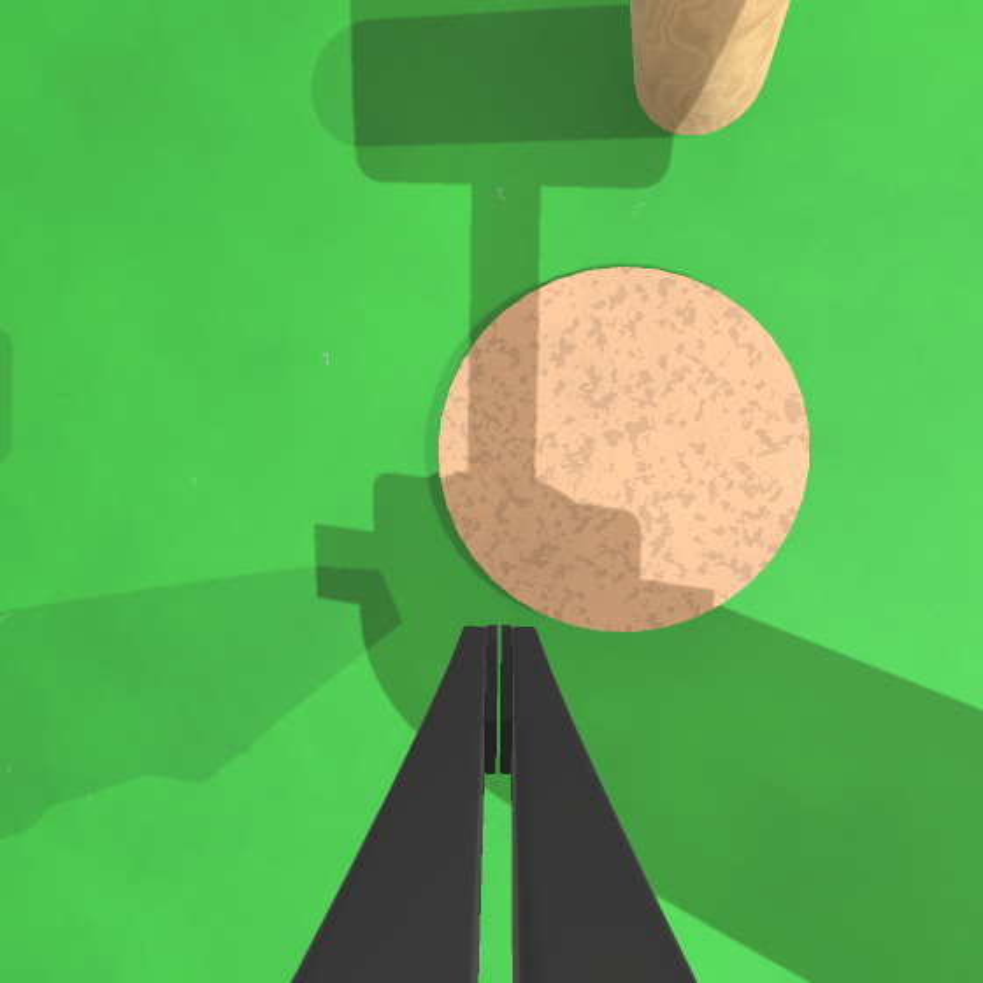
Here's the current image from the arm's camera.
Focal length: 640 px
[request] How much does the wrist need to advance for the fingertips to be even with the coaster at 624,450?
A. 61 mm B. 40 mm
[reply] B. 40 mm
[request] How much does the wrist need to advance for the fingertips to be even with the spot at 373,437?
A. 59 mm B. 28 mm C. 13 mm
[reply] A. 59 mm
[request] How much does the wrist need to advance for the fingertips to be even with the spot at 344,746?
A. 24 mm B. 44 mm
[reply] A. 24 mm
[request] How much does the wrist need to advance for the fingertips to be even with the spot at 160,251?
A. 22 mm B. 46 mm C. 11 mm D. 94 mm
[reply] D. 94 mm
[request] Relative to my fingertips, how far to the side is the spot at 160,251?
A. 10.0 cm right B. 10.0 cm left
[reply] B. 10.0 cm left
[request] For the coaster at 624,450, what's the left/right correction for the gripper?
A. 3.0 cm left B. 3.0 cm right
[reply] B. 3.0 cm right
